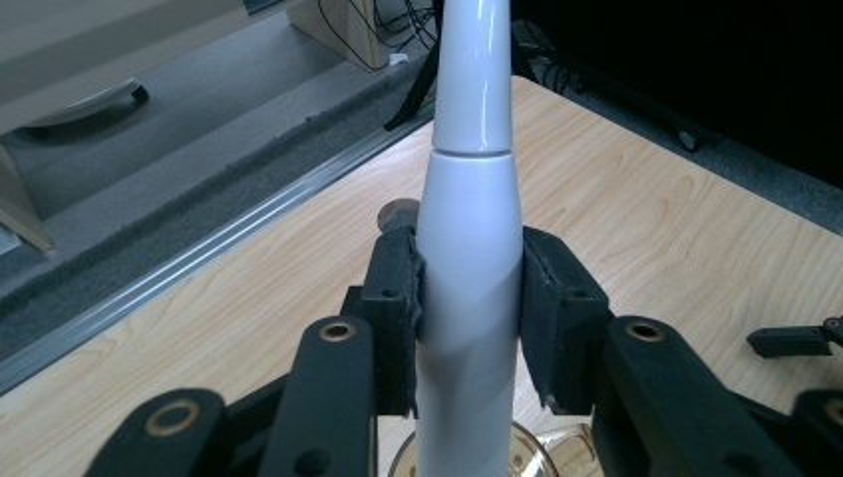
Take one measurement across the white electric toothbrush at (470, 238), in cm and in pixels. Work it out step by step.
Actual size ≈ 2.2 cm
Edge pixels: (418, 237), (521, 239)
Size in the image = √((521 − 418)² + (239 − 237)²) = 103 px
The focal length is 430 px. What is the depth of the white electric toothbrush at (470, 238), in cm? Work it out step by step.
Depth = focal length × actual size ÷ size in the image = 430 × 2.2 ÷ 103 = 9.2 cm
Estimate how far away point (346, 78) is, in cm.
157.8
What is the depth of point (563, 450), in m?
0.21
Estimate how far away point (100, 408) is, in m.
0.32
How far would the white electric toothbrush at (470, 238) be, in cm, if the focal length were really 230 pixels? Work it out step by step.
Depth = focal length × actual size ÷ size in the image = 230 × 2.2 ÷ 103 = 4.9 cm
